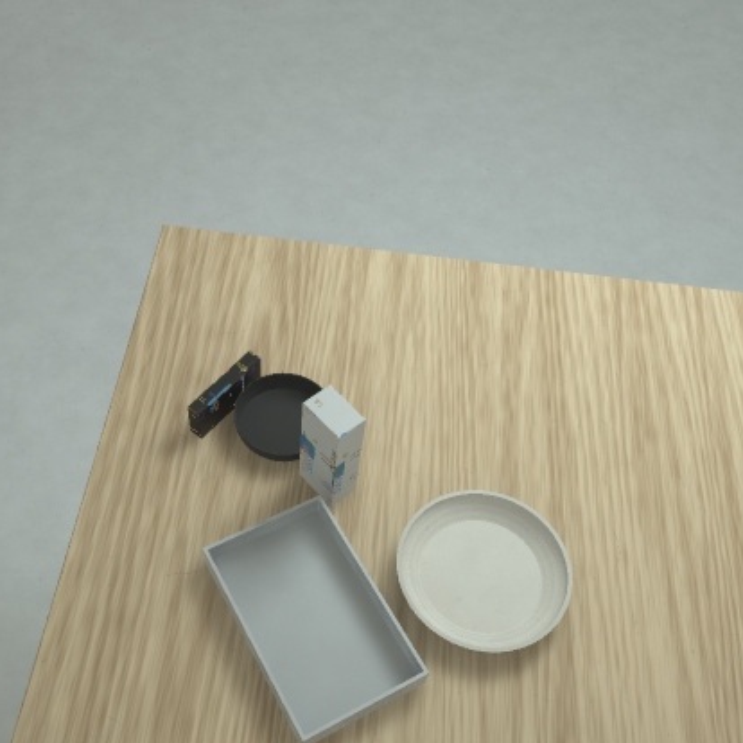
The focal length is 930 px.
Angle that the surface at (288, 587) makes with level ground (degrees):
0
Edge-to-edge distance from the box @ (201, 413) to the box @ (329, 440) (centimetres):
11.2
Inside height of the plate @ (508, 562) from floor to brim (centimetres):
1.9
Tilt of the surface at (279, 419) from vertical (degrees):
90
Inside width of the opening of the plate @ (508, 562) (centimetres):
17.0
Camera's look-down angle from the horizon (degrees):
53
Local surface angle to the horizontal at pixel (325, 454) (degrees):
90
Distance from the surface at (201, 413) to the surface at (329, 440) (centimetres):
17.1
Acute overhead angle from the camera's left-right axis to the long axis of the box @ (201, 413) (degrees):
53
